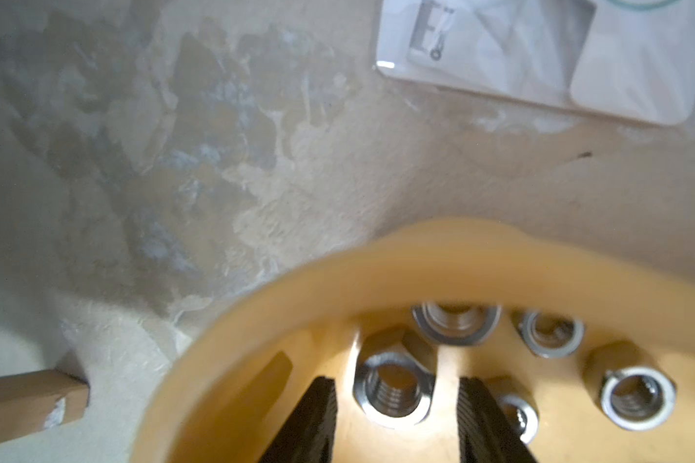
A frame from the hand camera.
For the jaws to reach the nut at pixel column 397, row 362, they need to travel 0.000 m left, 0.012 m up and 0.002 m forward.
